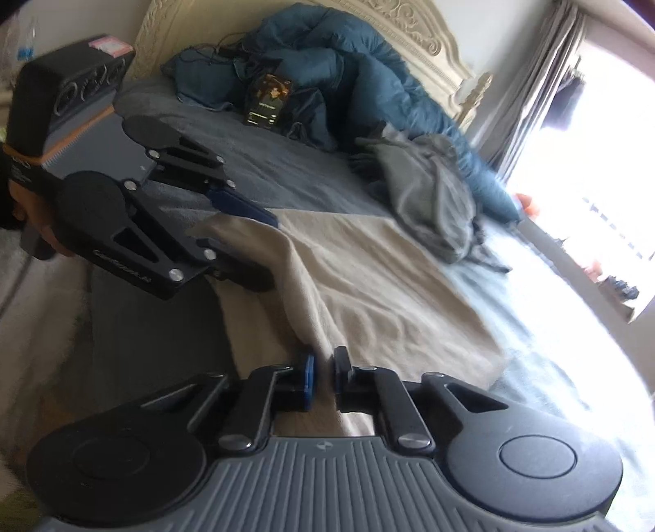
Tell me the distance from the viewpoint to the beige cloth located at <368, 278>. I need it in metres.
0.239 metres
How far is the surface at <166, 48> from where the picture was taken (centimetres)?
65.2 centimetres
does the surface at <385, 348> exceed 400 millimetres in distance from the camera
no
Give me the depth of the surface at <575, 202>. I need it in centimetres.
180.6 centimetres
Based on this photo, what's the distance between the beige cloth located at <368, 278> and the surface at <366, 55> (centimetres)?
83.2 centimetres
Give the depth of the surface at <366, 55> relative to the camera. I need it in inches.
28.4 inches
